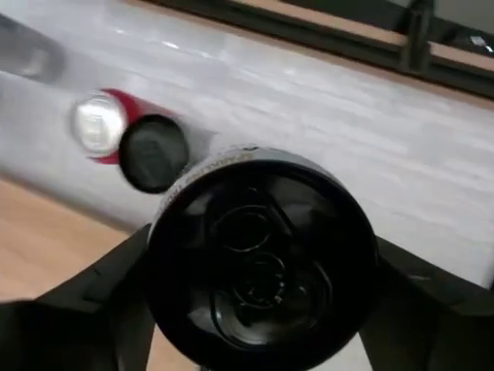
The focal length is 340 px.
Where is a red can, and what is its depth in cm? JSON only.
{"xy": [109, 109], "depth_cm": 26.9}
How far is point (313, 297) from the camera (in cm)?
8.4
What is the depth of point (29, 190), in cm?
38.8
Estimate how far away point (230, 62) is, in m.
0.37
